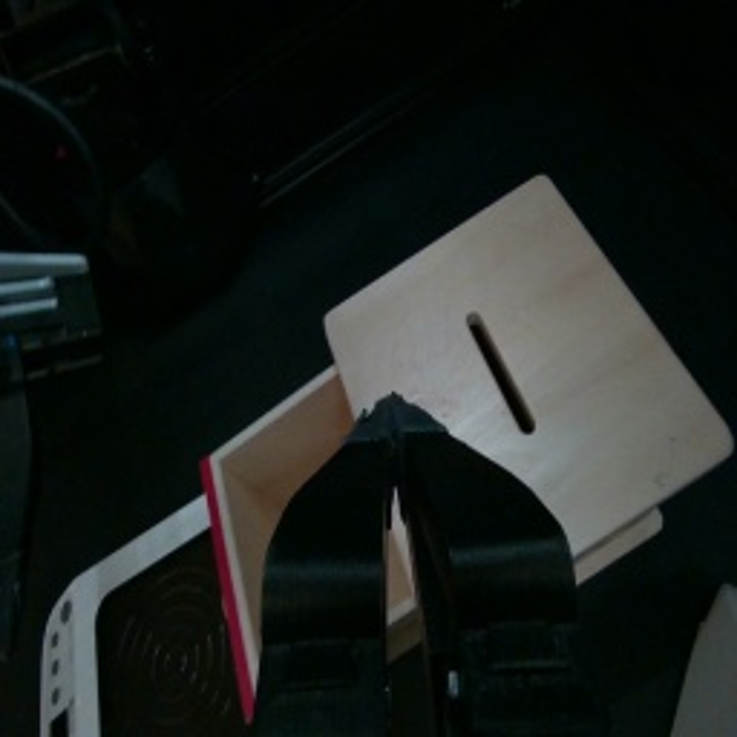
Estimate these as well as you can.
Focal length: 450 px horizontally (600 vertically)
(1) please estimate depth for point (x=444, y=93)
A rough figure will do.
Solution: 47 cm
(2) Distance between point (x=119, y=703) and point (x=447, y=122) please
A rough figure will do.
Solution: 47 cm
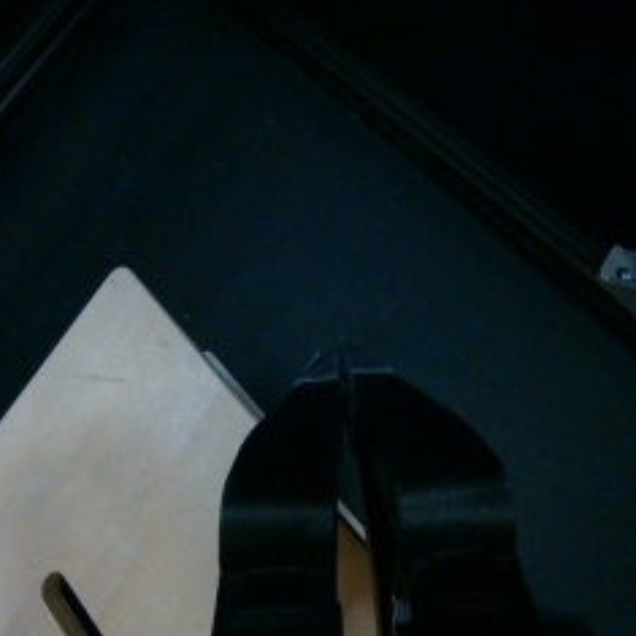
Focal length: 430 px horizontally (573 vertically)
(3) please estimate depth for point (x=434, y=610)
A rough figure will do.
Solution: 7 cm
(4) Distance between point (x=307, y=420) and point (x=434, y=610) please
A rough figure will do.
Solution: 4 cm
